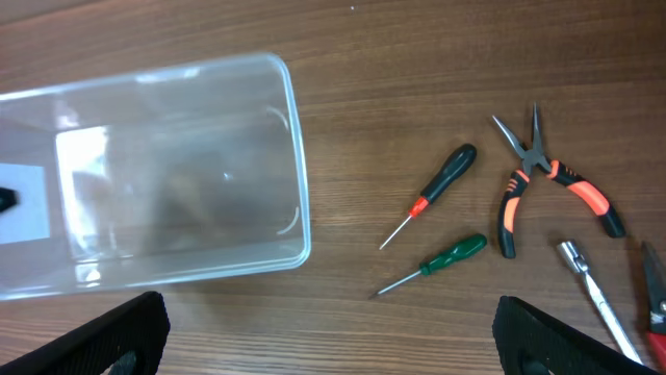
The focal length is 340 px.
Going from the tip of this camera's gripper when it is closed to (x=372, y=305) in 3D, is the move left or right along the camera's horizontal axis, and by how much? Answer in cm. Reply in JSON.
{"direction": "right", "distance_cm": 4.7}

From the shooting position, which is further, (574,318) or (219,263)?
(219,263)

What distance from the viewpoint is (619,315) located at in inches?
12.55

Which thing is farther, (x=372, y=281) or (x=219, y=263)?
(x=219, y=263)

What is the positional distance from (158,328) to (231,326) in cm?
34.3

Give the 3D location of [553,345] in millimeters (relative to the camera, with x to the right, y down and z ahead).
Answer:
(47, 34, 71)

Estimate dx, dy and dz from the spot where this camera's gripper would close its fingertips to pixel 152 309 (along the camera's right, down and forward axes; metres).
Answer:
(-0.046, -0.002, -0.007)

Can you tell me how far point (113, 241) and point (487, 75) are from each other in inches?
20.50

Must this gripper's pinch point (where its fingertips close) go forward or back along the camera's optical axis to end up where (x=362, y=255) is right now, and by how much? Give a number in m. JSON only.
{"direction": "forward", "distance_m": 0.287}

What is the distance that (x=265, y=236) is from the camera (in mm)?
411

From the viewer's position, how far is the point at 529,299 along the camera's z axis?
338 mm

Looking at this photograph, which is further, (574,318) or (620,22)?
(620,22)

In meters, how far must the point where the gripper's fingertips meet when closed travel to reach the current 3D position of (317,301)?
0.305

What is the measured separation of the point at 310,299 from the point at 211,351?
0.455 feet

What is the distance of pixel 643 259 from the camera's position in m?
0.322

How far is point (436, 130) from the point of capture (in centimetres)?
38.8

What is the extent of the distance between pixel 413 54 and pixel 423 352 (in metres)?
0.339

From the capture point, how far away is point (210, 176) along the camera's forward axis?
0.437 metres

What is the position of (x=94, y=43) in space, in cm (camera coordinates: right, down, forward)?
(-37.5, -22.7, 53.1)

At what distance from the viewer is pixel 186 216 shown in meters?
0.437

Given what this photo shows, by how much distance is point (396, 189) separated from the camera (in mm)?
386

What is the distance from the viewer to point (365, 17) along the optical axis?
1.422 ft

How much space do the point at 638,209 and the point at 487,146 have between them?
15.3 cm

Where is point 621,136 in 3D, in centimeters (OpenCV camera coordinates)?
(30.1, -5.1, 34.5)

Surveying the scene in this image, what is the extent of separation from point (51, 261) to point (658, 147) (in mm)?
749
